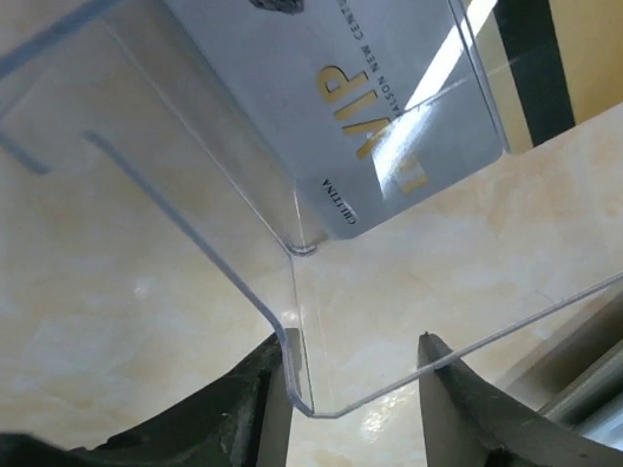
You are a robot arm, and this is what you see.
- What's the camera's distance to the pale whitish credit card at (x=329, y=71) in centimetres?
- 12.8 centimetres.
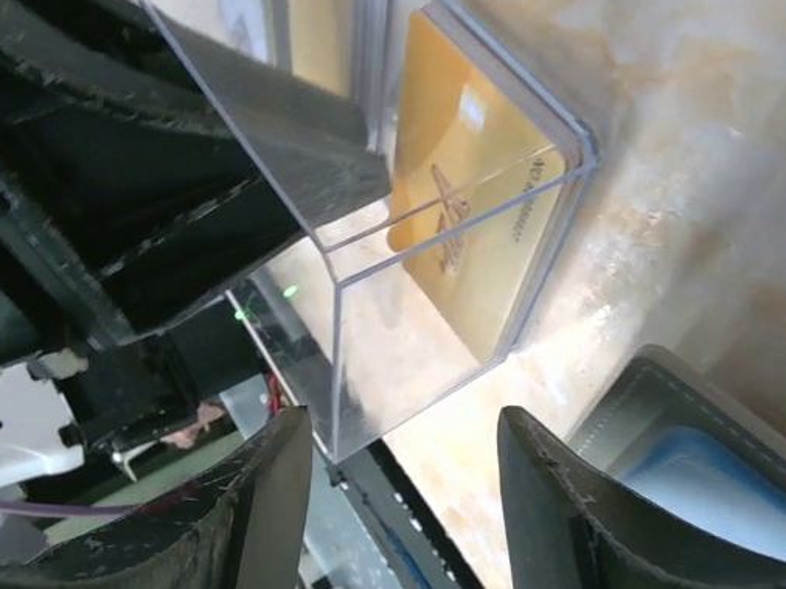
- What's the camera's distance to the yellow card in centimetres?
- 15.8 centimetres.
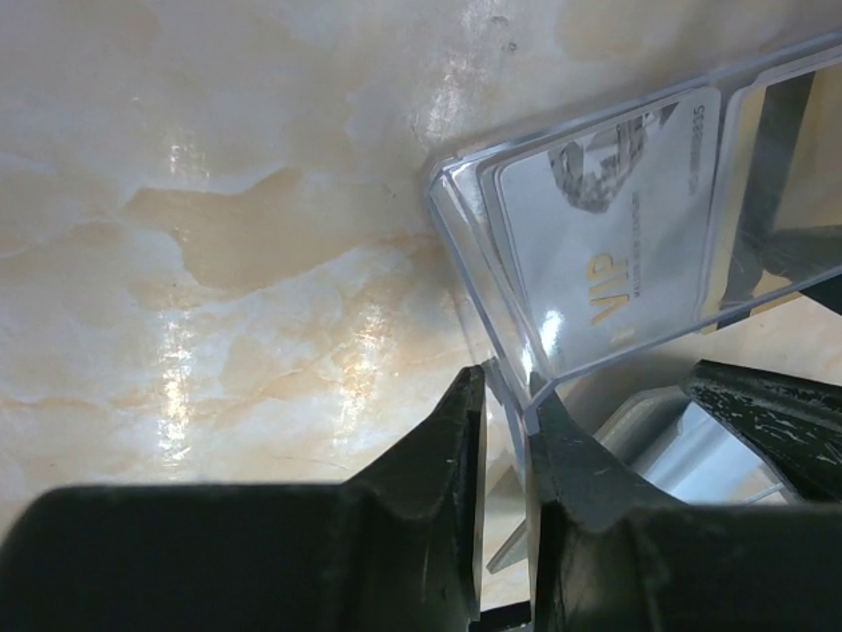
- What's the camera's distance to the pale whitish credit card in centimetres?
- 14.5 centimetres.
